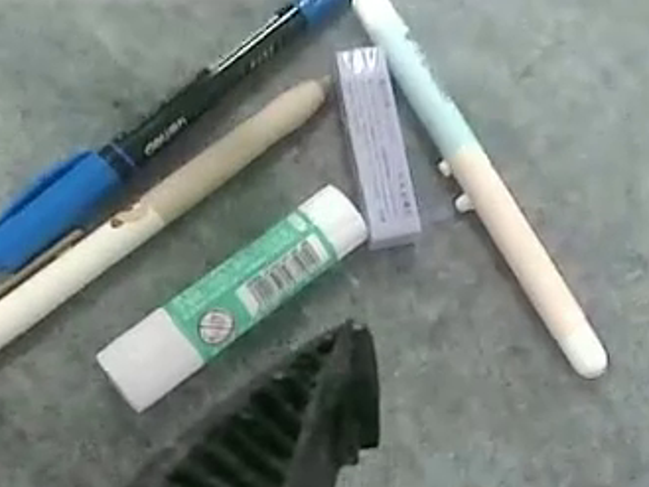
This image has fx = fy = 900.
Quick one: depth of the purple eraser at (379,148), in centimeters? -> 27.1 centimeters
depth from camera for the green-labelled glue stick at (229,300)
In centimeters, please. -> 24.9 centimeters
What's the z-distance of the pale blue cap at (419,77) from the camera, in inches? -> 11.0 inches
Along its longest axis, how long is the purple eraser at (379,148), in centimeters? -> 6.2 centimeters
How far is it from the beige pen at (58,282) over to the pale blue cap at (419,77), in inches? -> 4.7 inches
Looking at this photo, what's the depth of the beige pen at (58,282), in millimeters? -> 246 millimeters
